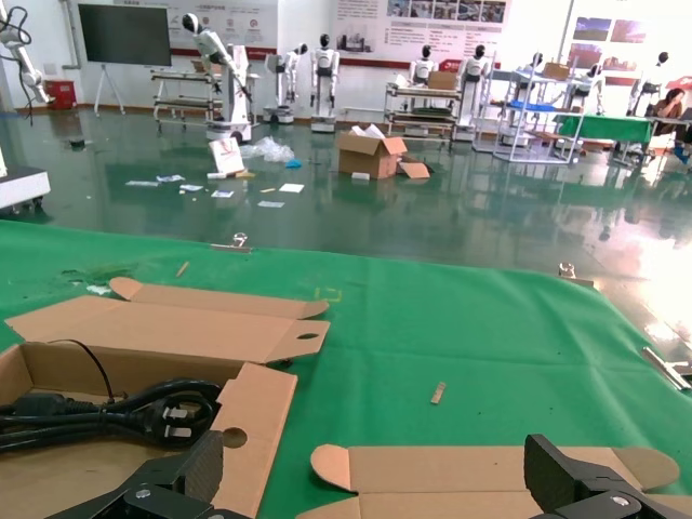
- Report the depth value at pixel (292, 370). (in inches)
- 18.4in.
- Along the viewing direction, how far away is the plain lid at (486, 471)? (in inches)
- 13.9in.
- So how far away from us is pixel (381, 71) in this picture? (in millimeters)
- 5589mm.
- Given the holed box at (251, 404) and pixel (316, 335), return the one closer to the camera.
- The holed box at (251, 404).
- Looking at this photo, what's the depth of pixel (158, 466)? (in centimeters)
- 12.1cm.
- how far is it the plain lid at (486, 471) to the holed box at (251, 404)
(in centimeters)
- 20.3cm.
